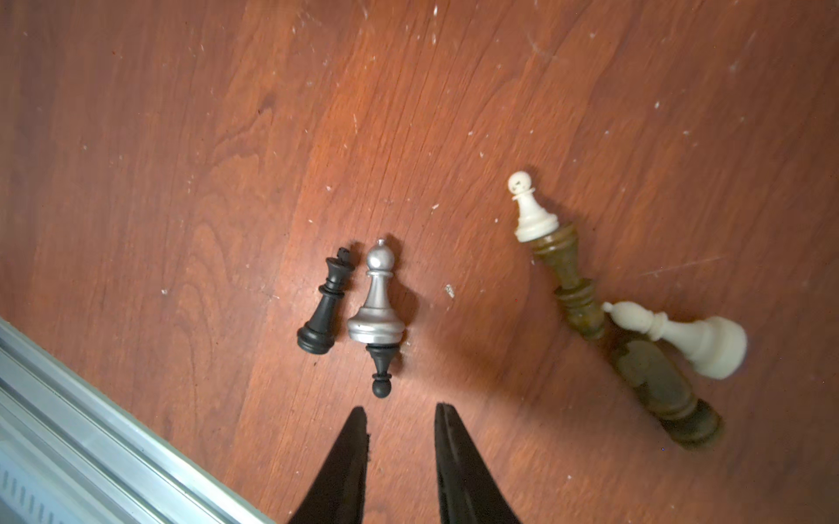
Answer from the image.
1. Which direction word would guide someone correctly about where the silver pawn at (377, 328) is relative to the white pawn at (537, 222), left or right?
Left
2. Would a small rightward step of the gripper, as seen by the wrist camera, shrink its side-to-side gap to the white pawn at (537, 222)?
Yes
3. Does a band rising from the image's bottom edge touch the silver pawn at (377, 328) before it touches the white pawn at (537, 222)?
Yes
